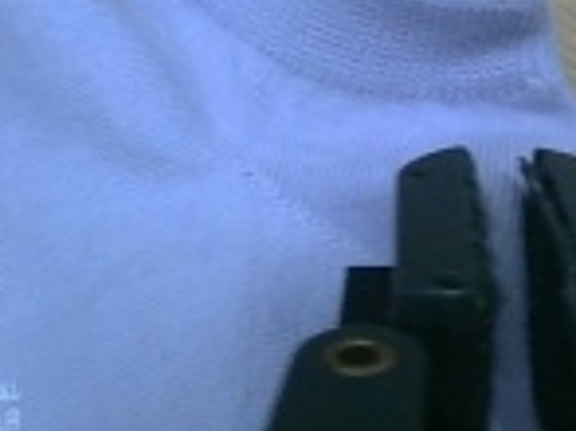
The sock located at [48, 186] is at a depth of 0.107 m.
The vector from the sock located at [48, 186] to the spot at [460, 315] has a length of 0.056 m.
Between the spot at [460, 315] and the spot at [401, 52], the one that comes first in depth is the spot at [460, 315].
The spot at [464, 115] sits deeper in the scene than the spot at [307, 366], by 0.032 m.
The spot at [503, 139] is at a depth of 0.098 m.
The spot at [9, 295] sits 0.102 m from the camera.
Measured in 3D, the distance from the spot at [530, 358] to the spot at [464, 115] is 0.031 m.
